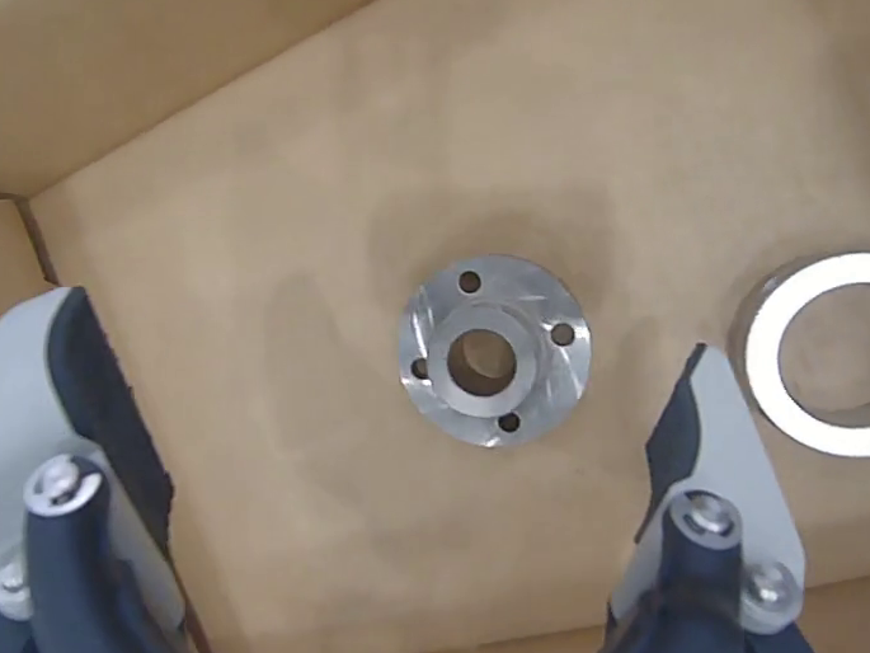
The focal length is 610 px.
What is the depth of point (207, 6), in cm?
16.4
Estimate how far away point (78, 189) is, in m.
0.22
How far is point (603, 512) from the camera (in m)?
0.18
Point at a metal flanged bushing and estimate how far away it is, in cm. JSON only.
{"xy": [490, 338], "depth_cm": 17.9}
